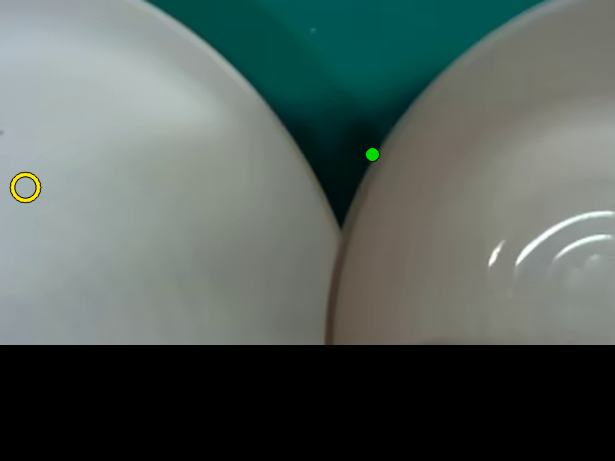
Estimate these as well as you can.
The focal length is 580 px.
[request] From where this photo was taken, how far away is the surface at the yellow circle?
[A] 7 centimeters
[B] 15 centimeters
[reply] B
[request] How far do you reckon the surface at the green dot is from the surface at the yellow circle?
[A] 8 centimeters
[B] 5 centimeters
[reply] A
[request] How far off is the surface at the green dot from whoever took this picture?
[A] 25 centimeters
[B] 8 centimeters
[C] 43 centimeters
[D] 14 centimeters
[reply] D
